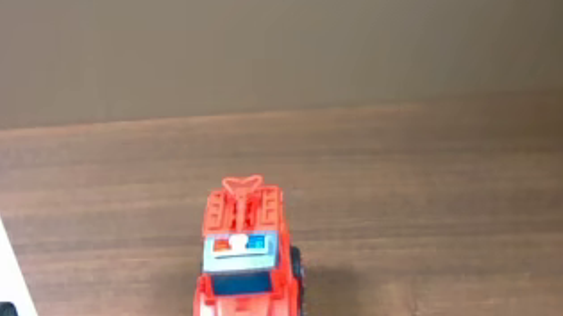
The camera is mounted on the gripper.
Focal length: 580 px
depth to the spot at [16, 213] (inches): 19.7
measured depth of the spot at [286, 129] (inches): 23.2
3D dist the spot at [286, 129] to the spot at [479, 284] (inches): 10.8
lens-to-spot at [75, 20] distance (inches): 23.2
